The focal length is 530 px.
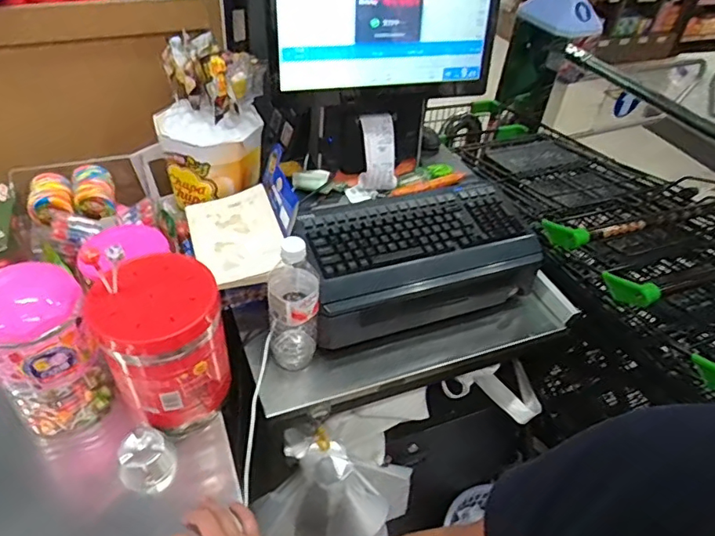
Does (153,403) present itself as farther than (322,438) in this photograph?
No

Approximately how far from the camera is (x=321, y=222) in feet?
2.82

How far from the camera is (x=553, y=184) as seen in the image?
125.2cm

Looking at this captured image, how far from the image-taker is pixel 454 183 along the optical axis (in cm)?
98.7

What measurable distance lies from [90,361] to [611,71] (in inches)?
57.40

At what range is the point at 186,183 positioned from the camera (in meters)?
0.92

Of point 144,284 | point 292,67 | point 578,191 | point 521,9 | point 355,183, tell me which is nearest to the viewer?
point 144,284

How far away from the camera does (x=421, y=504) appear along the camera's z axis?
128.6 centimetres

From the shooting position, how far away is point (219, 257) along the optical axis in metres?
0.82

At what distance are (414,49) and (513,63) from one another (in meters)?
1.16

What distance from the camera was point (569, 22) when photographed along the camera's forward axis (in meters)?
1.65

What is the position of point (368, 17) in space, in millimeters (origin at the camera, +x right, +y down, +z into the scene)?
(17, -379, 800)

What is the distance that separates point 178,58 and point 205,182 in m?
0.20

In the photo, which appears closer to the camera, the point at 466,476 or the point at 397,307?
the point at 397,307

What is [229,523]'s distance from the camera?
0.62 metres

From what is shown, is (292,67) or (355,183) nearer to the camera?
(292,67)

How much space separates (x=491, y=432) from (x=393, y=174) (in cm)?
68.6

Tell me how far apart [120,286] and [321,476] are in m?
0.42

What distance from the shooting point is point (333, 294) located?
788mm

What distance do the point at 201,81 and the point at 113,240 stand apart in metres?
0.27

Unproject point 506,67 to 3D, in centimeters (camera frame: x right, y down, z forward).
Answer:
(52.9, -71.0, 187.6)

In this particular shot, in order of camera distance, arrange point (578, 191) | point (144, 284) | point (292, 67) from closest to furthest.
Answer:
1. point (144, 284)
2. point (292, 67)
3. point (578, 191)

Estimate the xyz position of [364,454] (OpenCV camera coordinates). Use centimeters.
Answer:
(1.2, 33.1, 93.6)
